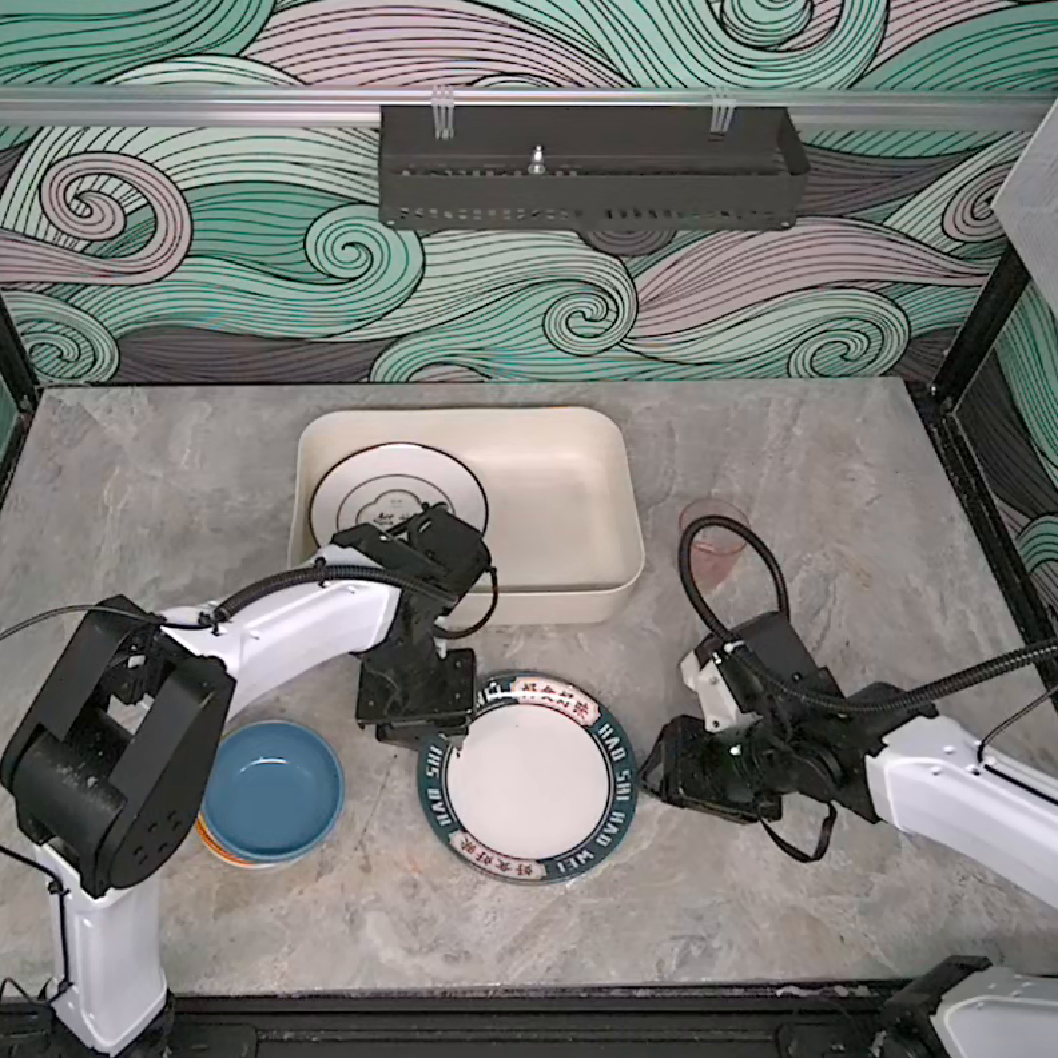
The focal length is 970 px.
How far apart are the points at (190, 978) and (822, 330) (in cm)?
101.3
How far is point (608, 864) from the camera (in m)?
0.856
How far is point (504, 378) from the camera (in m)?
1.293
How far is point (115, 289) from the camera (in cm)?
118.0
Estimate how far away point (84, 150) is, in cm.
104.1
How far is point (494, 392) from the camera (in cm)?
126.1
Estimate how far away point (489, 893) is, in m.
0.841
